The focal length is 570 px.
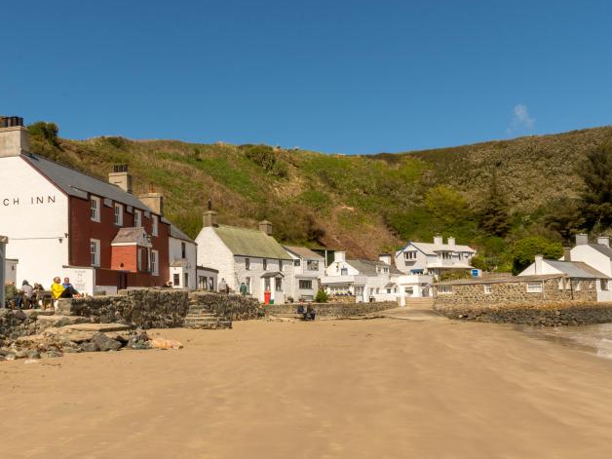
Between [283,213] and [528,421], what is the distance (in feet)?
230

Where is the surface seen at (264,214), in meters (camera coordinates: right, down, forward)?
(-5.64, -1.92, 76.94)

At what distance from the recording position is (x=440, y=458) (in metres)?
5.92

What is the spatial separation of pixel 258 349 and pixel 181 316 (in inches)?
431

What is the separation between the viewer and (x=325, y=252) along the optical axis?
72.3m

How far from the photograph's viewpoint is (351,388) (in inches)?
409

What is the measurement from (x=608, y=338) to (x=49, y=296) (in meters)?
26.0

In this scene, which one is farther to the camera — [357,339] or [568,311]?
[568,311]

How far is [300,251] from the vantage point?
61.2 m

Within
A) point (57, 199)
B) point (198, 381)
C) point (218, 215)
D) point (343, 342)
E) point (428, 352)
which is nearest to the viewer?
point (198, 381)

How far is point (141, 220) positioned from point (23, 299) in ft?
51.5

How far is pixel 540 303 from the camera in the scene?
4770cm

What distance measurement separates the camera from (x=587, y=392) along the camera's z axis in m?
10.7

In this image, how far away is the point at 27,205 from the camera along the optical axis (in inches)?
1112

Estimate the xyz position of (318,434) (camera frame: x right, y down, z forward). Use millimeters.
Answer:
(142, 2469, 6861)

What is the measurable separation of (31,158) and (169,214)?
32940 millimetres

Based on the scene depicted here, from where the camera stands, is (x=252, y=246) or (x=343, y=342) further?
(x=252, y=246)

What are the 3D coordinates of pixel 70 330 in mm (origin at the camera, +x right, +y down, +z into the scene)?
(-7032, 3028, 16521)

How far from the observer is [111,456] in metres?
5.65

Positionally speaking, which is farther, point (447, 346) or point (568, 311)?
point (568, 311)

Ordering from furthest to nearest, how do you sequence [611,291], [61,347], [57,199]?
[611,291] → [57,199] → [61,347]

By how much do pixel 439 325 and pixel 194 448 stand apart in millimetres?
33112

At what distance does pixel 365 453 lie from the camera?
6.06 m
